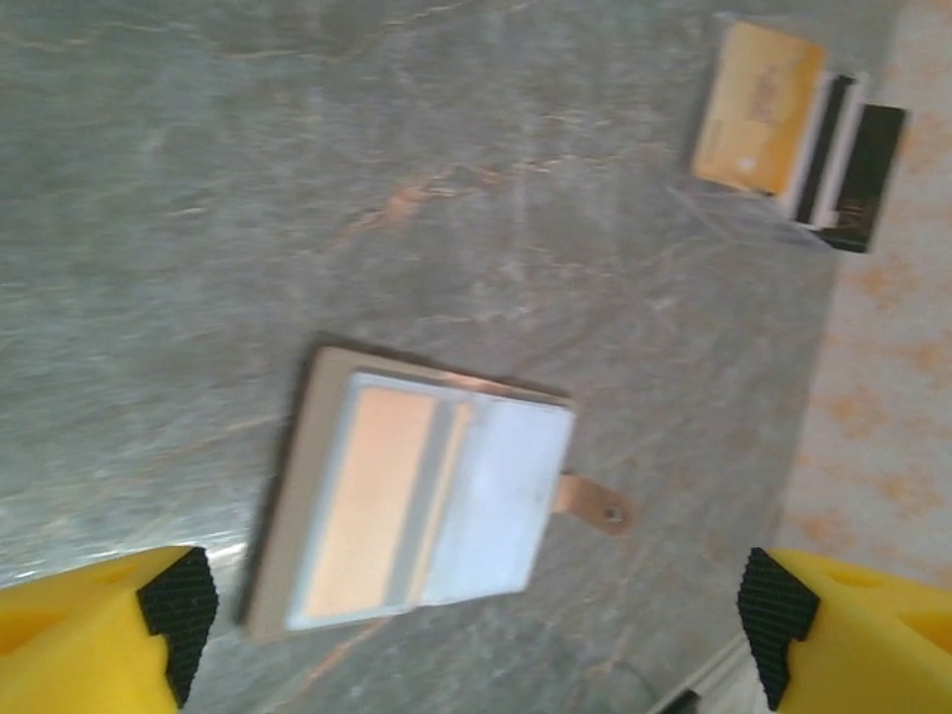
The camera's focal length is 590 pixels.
**Question:** When the orange-tinted card near (372, 513) is the comparison point, does the black-and-white striped card near (841, 156) sit closer to the camera or farther from it?
**Answer:** Farther

**Question:** Is the orange-tinted card near (372, 513) closer to the camera than the orange card near (756, 107)? Answer closer if so, farther if not.
**Answer:** Closer

**Question:** quick one: in the image, would the card holder near (424, 506) go down or up to get to the orange card near (756, 107)?
**Answer:** Up

